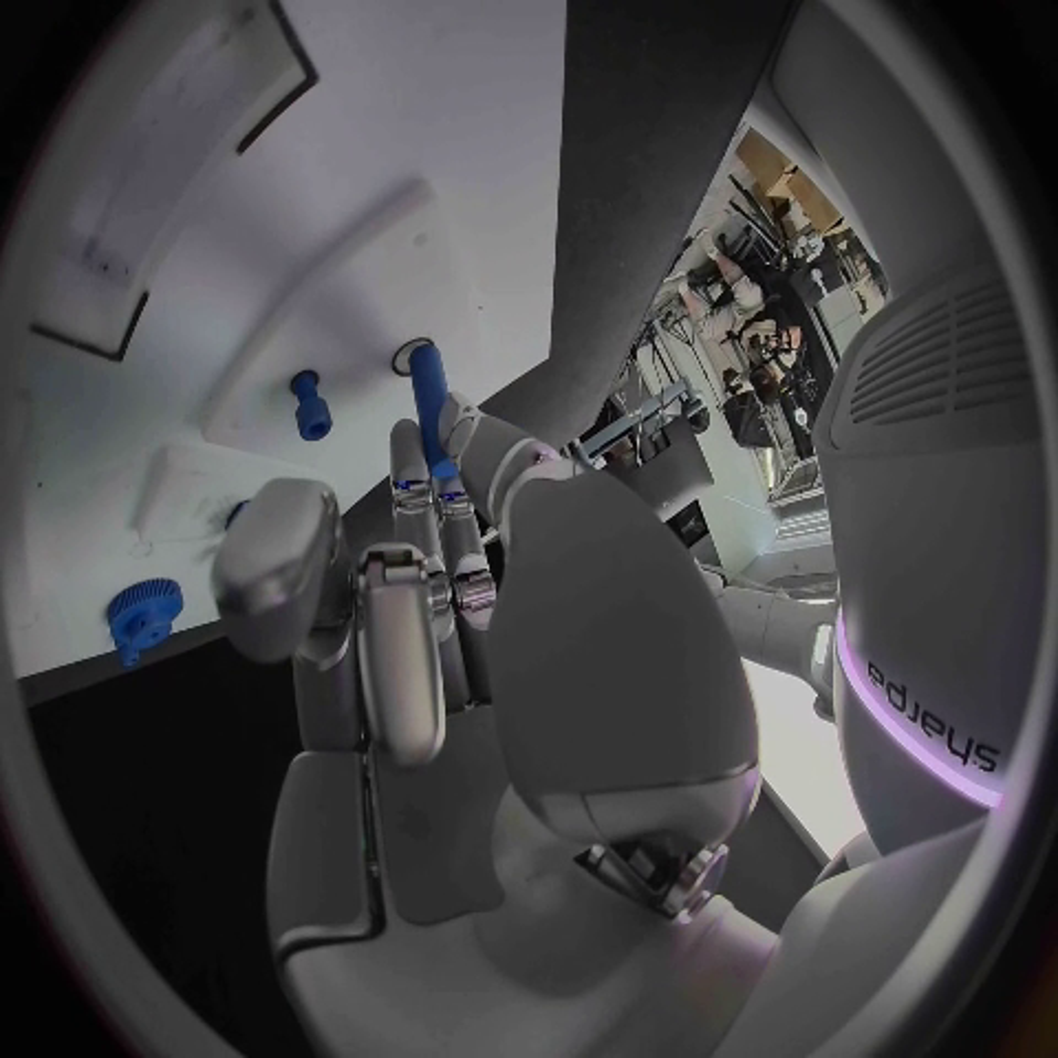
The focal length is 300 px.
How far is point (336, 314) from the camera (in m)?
0.08
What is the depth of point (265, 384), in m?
0.08
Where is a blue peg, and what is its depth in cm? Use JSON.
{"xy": [430, 408], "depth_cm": 13.0}
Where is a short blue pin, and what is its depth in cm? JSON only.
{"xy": [309, 404], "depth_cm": 9.1}
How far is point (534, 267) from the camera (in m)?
0.13
